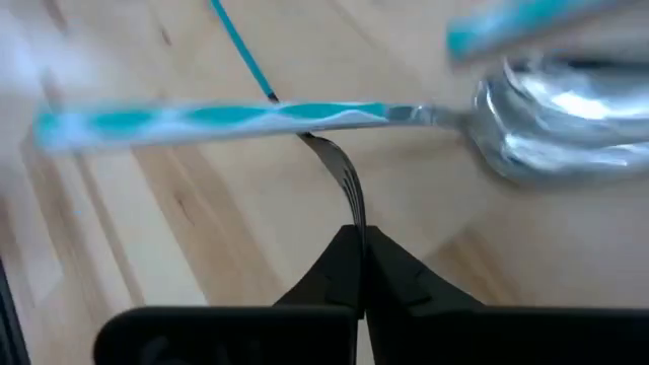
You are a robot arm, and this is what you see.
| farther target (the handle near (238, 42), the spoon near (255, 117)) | The handle |
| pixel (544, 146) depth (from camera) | 3.9 inches |
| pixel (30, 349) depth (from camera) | 8.4 inches |
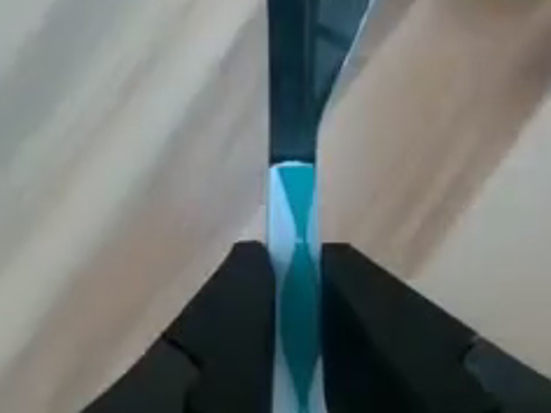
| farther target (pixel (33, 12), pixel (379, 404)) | Pixel (33, 12) |
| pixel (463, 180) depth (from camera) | 7.8 inches |
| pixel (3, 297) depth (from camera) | 8.4 inches |
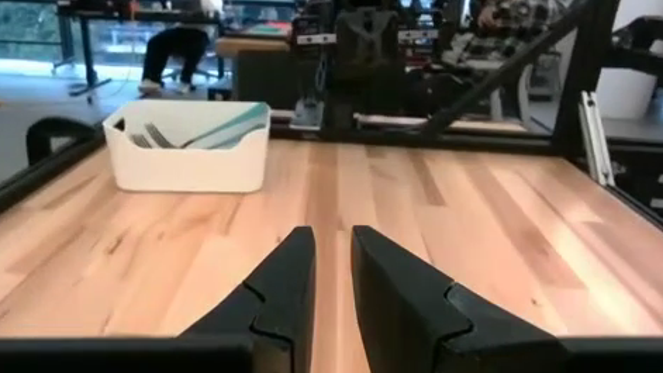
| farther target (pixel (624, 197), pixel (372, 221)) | Pixel (624, 197) |
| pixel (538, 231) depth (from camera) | 20.3 inches |
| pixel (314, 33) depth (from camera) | 22.3 inches |
